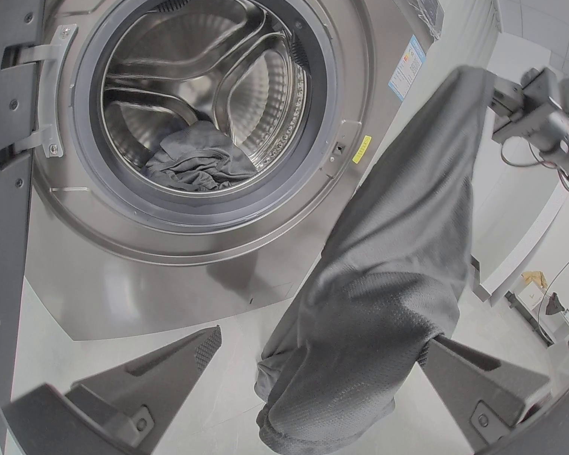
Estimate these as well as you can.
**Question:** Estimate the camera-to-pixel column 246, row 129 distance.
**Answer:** 51.0 centimetres

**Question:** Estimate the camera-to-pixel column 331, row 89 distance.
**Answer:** 22.5 centimetres

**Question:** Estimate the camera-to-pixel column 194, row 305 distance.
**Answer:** 37.1 centimetres

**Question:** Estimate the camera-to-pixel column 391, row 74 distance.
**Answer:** 23.7 centimetres

